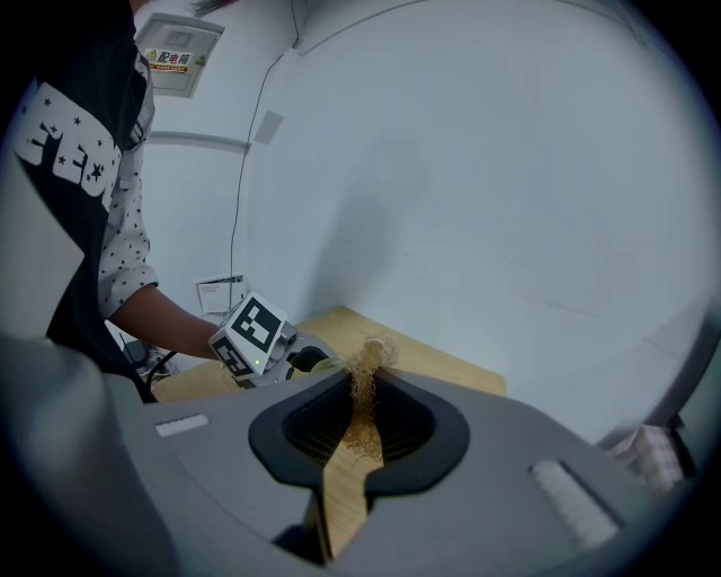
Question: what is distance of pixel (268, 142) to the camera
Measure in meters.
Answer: Around 0.740 m.

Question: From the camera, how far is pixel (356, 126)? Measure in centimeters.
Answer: 46.3 cm, roughly.

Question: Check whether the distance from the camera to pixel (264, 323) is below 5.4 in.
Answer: no

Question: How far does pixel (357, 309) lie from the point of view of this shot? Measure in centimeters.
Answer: Maybe 62.2 cm.

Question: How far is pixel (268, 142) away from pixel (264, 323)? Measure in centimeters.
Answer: approx 110.2 cm

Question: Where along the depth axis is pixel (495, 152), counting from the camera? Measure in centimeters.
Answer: Estimated at 28.5 cm.

